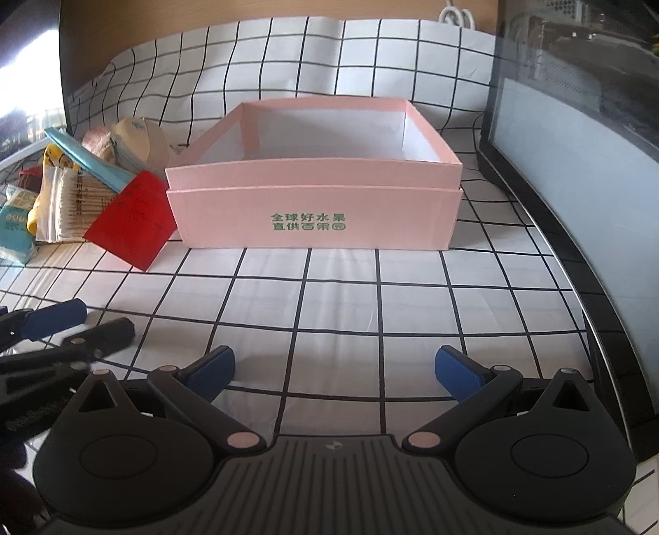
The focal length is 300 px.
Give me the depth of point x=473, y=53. Approx. 0.264 m.
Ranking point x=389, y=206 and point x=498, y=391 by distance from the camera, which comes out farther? Point x=389, y=206.
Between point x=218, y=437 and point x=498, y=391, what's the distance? Approx. 0.070 m.
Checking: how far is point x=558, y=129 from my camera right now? Approx. 0.177 m.
